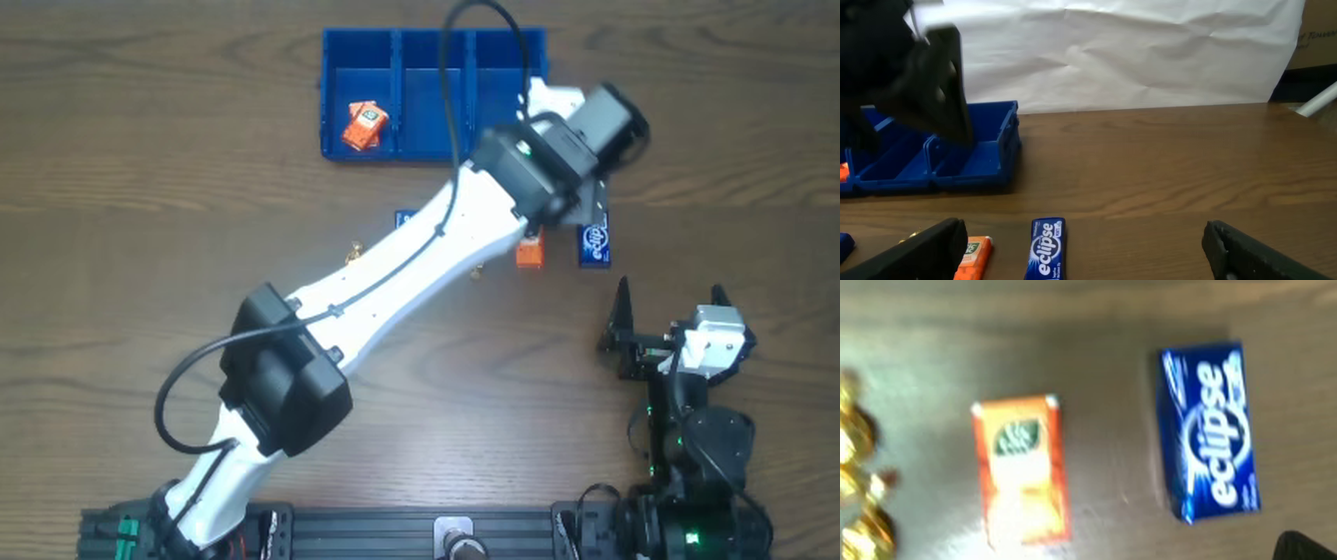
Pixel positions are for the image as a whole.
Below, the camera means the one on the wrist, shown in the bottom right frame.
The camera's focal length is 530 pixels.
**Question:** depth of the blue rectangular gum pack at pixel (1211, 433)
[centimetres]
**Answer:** 23.3

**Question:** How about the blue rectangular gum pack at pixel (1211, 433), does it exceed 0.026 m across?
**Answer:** Yes.

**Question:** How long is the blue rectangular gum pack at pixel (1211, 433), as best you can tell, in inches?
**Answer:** 3.0

